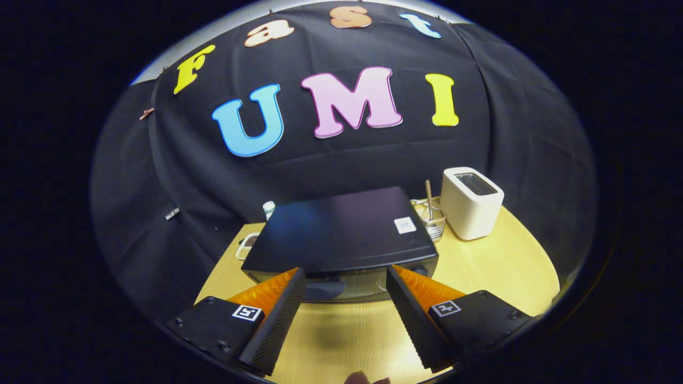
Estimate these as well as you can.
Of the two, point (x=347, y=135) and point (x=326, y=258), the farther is point (x=347, y=135).
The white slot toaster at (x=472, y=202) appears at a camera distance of 34 cm.
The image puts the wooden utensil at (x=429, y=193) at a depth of 51 cm.
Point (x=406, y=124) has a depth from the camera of 68 cm.
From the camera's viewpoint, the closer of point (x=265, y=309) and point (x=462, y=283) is point (x=265, y=309).
